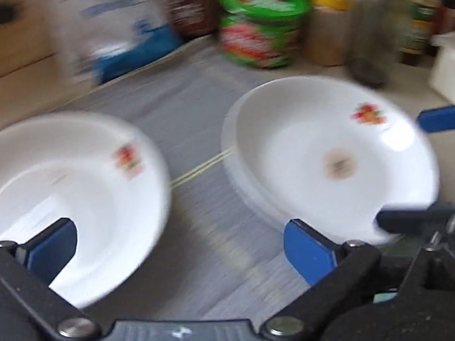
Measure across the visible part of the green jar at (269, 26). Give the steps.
Physical size ≈ 9.2 cm
Edges: (224, 12), (298, 36)
Size in pixels = √((298 - 224)² + (36 - 12)²) = 78 px
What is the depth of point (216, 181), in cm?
28.7
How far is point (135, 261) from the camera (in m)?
0.198
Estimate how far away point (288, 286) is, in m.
0.214
